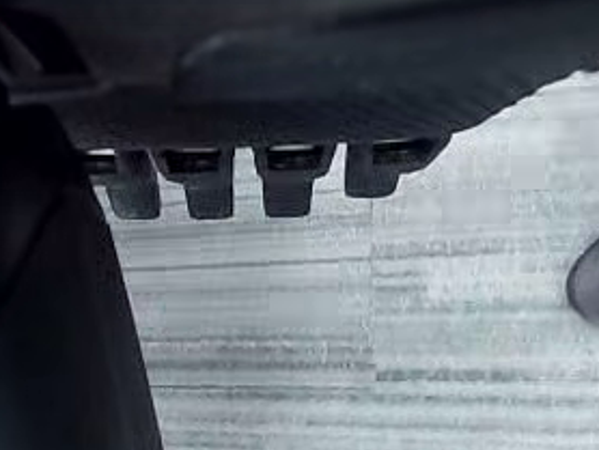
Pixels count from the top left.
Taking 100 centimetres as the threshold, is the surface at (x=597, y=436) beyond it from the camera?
No.

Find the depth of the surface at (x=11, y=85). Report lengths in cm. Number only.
5.6

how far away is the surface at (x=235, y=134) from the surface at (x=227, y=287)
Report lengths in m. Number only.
0.497

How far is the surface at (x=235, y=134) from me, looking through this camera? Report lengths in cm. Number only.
7.5

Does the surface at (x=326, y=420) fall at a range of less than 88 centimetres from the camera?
Yes.

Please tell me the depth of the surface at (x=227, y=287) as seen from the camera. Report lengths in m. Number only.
0.566

